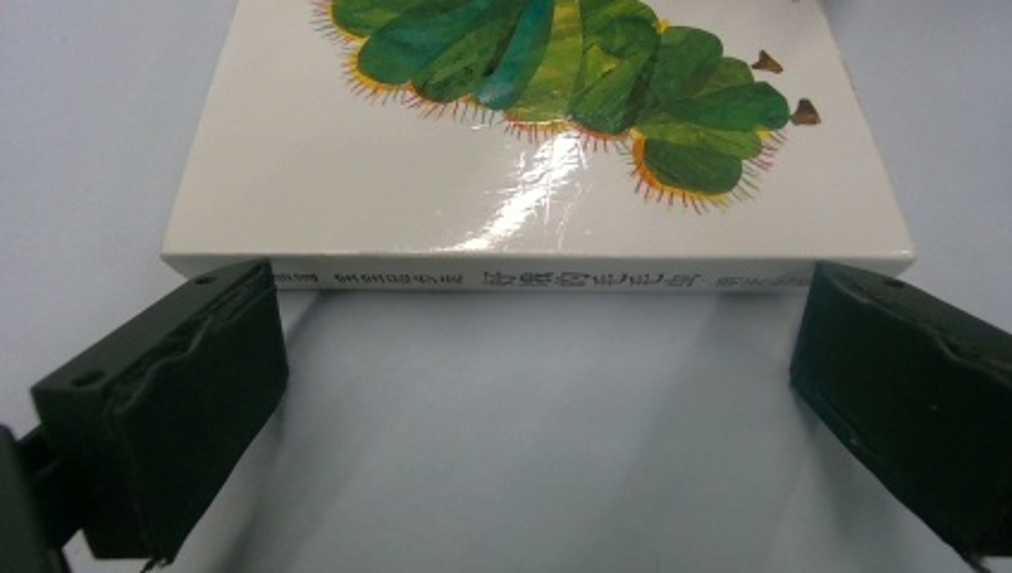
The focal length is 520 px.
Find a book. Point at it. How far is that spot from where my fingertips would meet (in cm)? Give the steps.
Where the fingertips would meet: at (552, 296), depth ≈ 11.2 cm
Book: at (662, 165), depth ≈ 9.3 cm
Forward = object depth − fingertip depth = 9.3 − 11.2 = -1.9 cm
Right of the fingertips ≈ 1.8 cm
Down from the fingertips ≈ -2.4 cm
Total distance = √(forward² + right² + down²) = √((-1.9)² + 1.8² + (-2.4)²) = 3.6 cm
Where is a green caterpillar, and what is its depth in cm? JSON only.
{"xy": [574, 65], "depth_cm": 10.4}
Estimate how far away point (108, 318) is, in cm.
9.9
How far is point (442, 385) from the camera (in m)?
0.095
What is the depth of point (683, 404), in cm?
9.4
